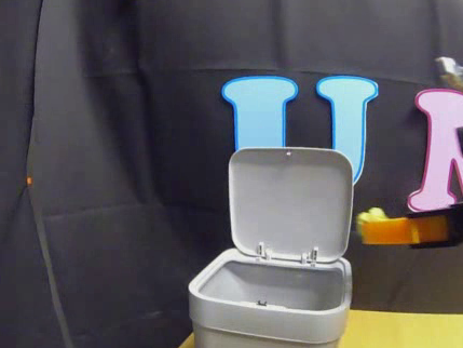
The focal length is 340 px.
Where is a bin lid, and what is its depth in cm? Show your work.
Position in the image: (288, 181)
Edges: (230, 204), (351, 204)
Apparent size = 351 - 230 = 121 px
Actual size ≈ 19.0 cm
Depth = focal length * actual size / apparent size = 340 * 19.0 / 121 = 53.4 cm
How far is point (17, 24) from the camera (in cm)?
56.1
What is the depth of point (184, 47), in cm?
69.6
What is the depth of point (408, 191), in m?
0.675
